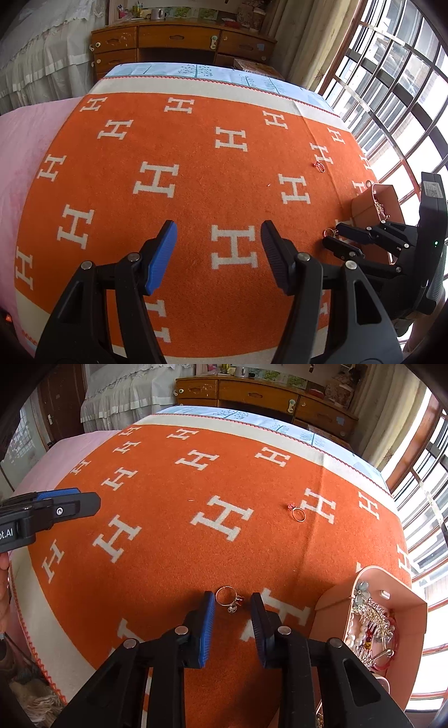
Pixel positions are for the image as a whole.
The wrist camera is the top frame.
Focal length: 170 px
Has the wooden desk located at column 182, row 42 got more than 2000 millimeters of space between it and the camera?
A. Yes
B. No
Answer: B
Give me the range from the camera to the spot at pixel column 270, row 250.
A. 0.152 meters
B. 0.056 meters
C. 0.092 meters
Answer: C
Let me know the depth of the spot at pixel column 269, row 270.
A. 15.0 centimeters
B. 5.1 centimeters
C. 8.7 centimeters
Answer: A
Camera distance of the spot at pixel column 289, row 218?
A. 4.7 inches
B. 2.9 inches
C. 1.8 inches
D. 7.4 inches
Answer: D
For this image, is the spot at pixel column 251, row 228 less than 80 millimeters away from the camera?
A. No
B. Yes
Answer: A
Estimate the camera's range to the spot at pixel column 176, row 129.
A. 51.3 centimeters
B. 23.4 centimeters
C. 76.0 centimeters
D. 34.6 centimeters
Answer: B
